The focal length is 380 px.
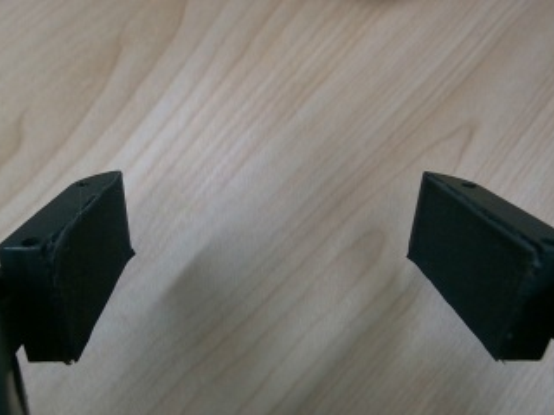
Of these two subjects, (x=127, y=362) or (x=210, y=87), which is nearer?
(x=127, y=362)

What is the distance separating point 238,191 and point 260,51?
0.194 ft

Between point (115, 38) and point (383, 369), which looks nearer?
point (383, 369)

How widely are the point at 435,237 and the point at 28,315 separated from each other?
0.274ft

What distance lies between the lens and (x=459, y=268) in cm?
7.9

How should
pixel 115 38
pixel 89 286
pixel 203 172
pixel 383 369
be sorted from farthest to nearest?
pixel 115 38
pixel 203 172
pixel 383 369
pixel 89 286

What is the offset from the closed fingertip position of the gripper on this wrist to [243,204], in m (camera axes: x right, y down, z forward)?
(-0.012, -0.007, 0.009)

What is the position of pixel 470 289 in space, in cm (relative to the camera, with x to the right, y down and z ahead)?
(3.8, 1.6, 7.7)

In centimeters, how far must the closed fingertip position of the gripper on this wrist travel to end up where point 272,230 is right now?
0.6

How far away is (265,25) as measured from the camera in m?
0.149

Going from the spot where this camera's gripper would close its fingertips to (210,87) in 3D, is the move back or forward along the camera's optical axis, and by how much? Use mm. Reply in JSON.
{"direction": "forward", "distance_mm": 27}

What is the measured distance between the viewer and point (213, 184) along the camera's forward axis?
126mm

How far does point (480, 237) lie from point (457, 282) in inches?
0.54

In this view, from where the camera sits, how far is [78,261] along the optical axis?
69mm

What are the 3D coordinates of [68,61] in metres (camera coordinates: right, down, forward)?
(-0.086, -0.061, 0.147)

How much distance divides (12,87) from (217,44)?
8.6 cm

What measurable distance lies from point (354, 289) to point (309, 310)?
0.015 m

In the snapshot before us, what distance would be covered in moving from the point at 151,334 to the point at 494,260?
0.090m

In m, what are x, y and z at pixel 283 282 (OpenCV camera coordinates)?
(0.002, 0.023, 0.113)

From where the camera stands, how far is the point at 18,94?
0.467 feet

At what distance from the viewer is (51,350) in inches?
2.50

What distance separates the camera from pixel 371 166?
0.411 feet

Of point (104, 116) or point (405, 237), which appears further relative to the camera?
point (104, 116)

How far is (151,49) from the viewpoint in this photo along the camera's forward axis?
0.147 meters

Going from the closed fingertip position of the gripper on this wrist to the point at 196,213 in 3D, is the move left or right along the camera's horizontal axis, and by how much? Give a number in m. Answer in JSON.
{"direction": "left", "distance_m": 0.028}

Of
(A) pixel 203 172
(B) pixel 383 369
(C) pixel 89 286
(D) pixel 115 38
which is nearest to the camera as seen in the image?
(C) pixel 89 286

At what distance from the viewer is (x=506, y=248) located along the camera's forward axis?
0.065 meters
